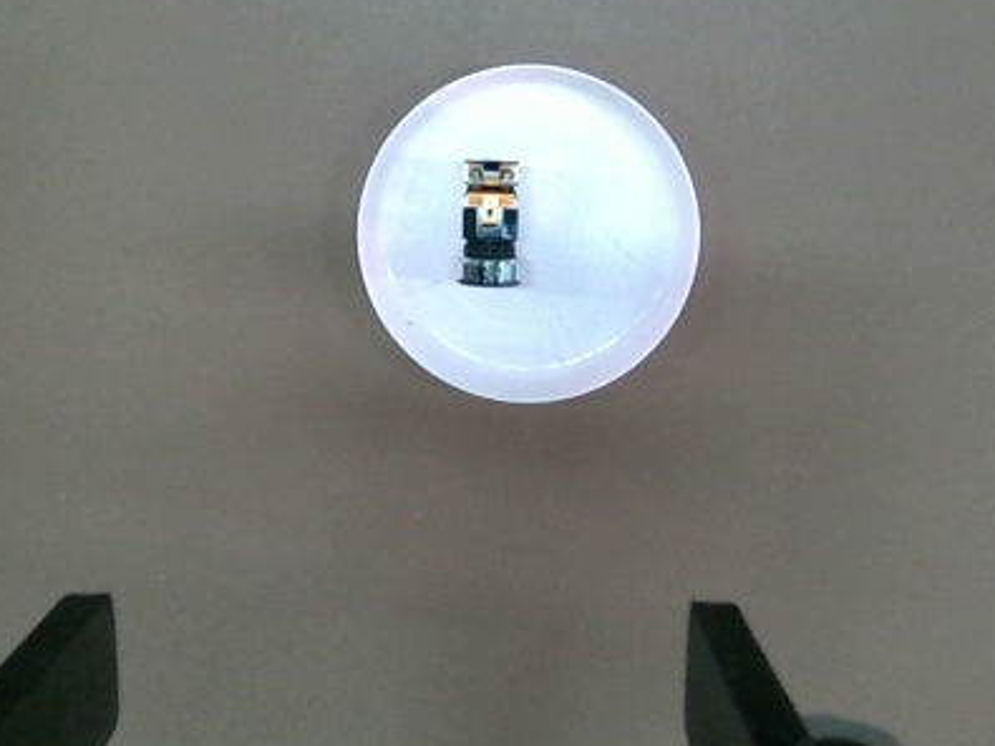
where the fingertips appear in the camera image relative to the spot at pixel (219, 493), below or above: Below.
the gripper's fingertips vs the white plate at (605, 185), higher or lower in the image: Lower.
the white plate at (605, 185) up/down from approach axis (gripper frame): Up: 6.3 centimetres.
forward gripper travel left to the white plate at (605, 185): 37.8 centimetres.
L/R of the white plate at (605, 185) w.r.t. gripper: Right.
